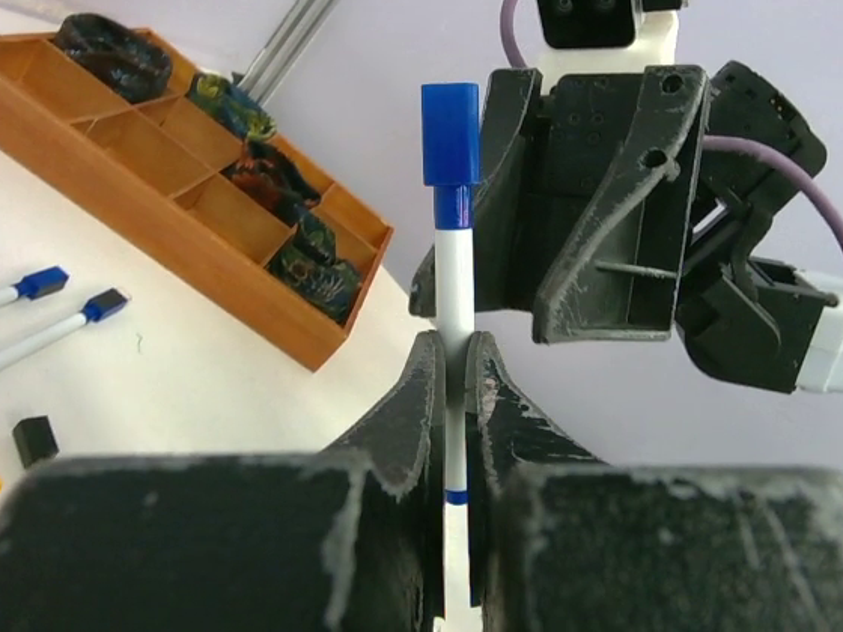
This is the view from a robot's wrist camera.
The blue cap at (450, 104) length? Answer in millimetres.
close to 31 millimetres
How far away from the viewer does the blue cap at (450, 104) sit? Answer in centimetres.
It's about 13 centimetres away.
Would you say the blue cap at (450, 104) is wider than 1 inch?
No.
